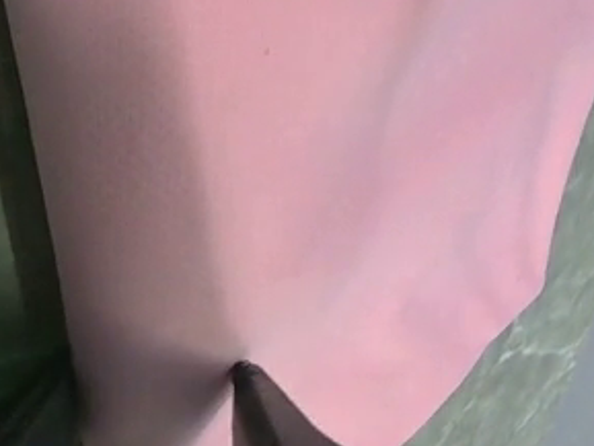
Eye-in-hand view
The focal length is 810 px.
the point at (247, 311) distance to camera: 14.9 centimeters
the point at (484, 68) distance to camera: 19.5 centimeters
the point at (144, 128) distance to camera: 11.0 centimeters
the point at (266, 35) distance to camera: 12.4 centimeters
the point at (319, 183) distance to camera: 15.2 centimeters
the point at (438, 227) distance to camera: 21.2 centimeters
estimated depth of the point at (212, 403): 15.3 centimeters
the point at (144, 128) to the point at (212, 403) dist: 6.5 centimeters
